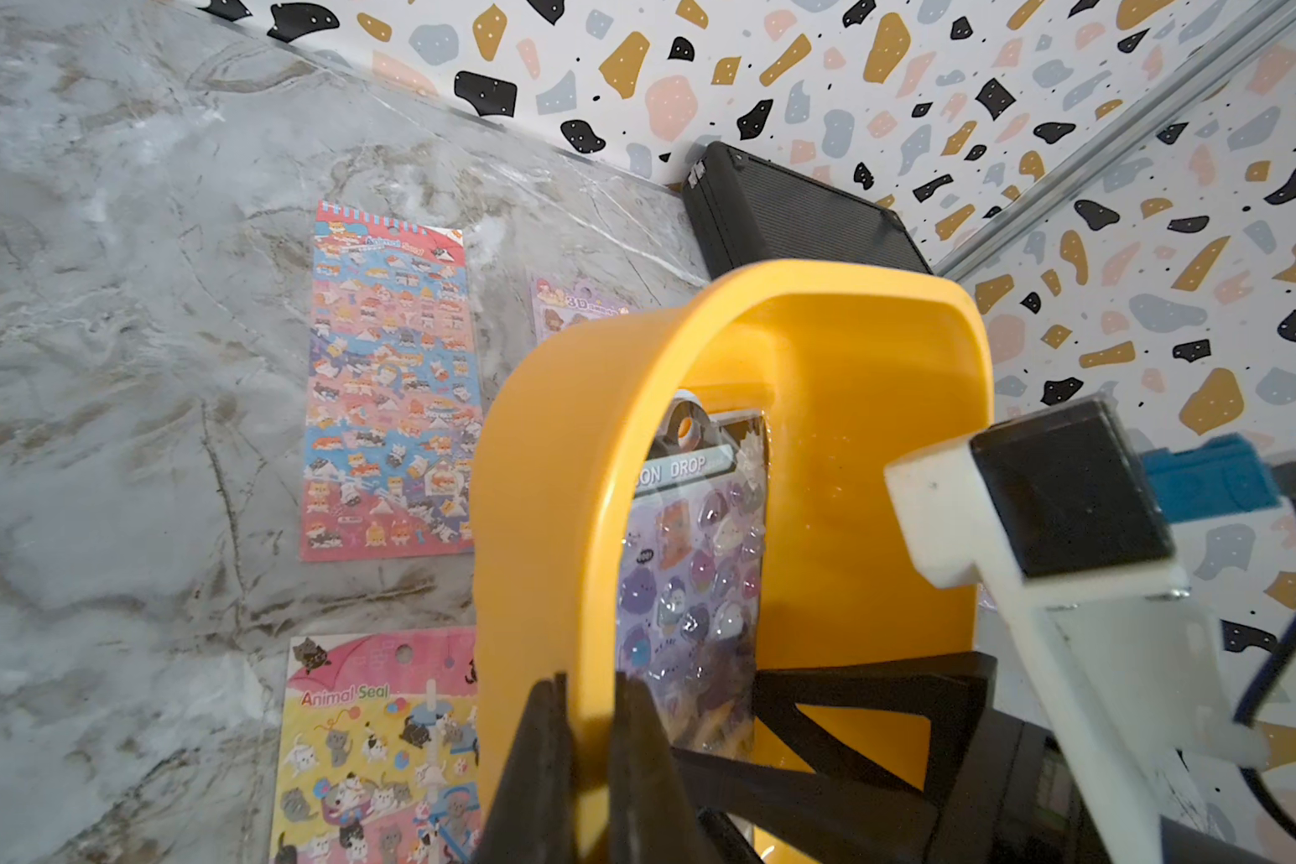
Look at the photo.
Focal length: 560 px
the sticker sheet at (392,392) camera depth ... 31.2 centimetres
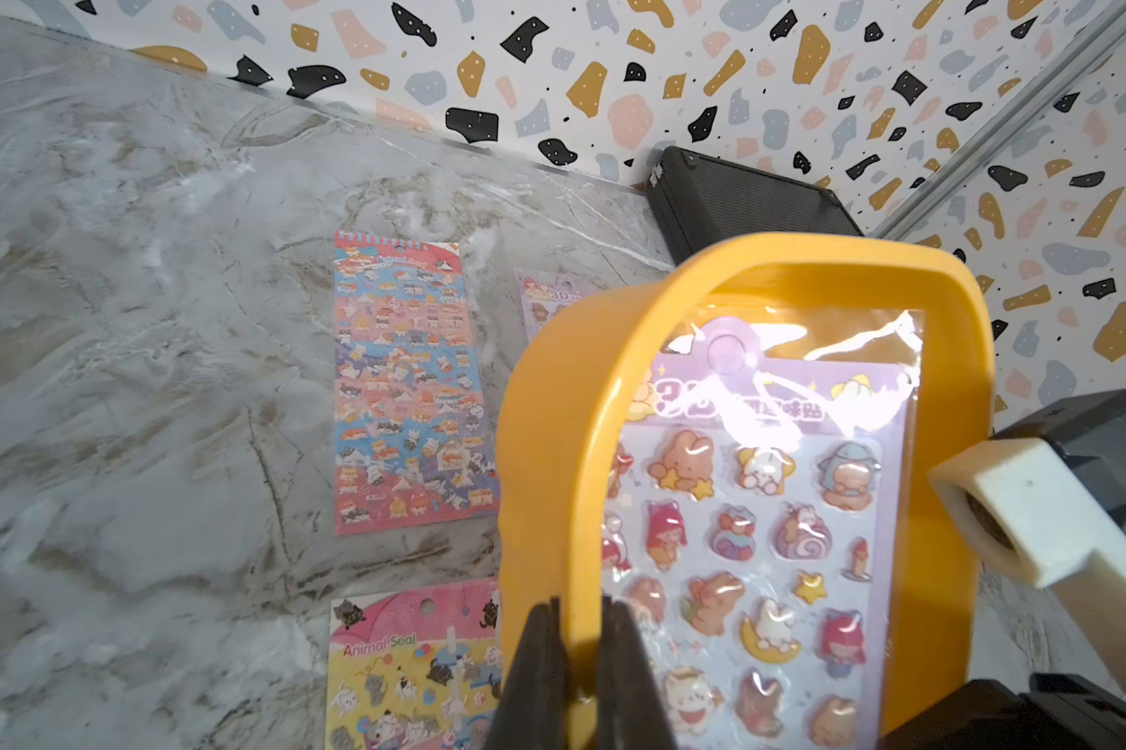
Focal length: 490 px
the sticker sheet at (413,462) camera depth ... 29.9 centimetres
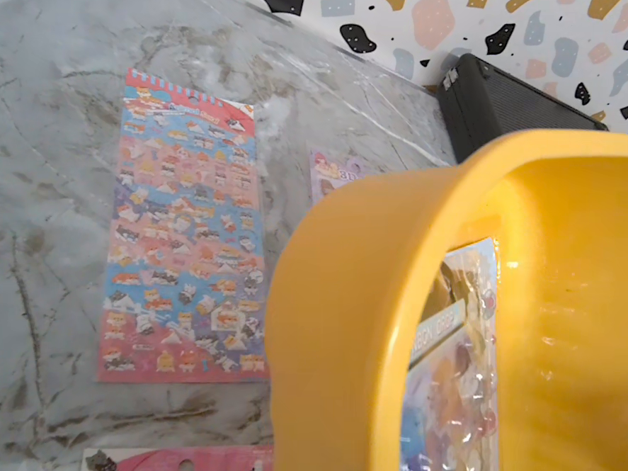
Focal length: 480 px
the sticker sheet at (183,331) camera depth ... 27.2 centimetres
